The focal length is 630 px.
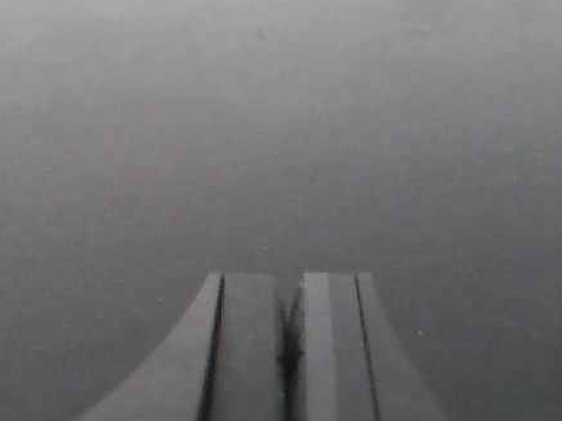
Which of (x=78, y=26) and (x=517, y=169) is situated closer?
(x=517, y=169)

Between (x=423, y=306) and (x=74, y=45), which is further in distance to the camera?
(x=74, y=45)

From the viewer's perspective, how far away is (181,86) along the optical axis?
18.58 inches

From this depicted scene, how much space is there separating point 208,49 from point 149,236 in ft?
0.784

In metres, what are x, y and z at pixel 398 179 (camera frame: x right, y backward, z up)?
(0.067, -0.360, 0.018)

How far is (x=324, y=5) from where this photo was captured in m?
0.577

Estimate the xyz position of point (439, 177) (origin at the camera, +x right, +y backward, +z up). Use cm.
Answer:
(9.1, -35.9, 1.9)

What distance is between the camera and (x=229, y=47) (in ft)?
1.704

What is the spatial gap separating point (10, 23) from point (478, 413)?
54.1cm

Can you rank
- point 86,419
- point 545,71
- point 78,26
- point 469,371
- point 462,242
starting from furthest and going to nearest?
point 78,26, point 545,71, point 462,242, point 469,371, point 86,419

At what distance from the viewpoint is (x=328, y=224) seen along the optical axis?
33.3cm

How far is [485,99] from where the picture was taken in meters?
0.423

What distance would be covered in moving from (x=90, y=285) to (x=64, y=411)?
0.068m

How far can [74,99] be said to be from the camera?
1.526 ft

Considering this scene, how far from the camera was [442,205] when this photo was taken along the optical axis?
0.339m

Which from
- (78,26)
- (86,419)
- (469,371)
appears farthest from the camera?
(78,26)

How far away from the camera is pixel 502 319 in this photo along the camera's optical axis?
0.901 ft

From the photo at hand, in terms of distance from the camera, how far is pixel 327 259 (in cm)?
31.2

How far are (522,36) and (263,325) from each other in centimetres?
46.7

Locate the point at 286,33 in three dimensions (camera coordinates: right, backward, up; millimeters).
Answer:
(4, -535, 153)

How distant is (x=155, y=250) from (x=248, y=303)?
228mm

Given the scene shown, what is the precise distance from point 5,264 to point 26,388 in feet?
0.278

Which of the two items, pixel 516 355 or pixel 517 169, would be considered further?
pixel 517 169
